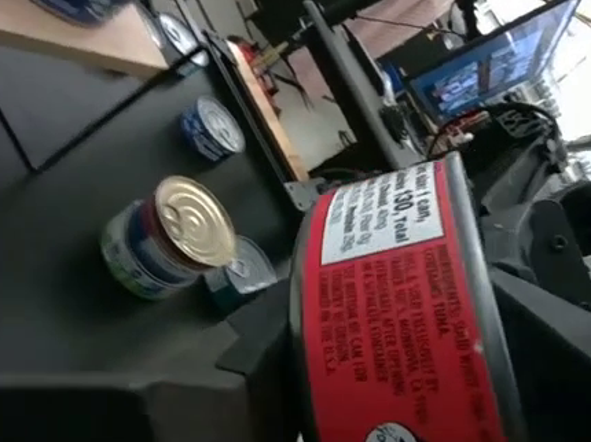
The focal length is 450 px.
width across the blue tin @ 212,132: 8 centimetres
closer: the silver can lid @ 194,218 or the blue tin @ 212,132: the silver can lid
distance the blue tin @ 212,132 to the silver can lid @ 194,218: 22 centimetres
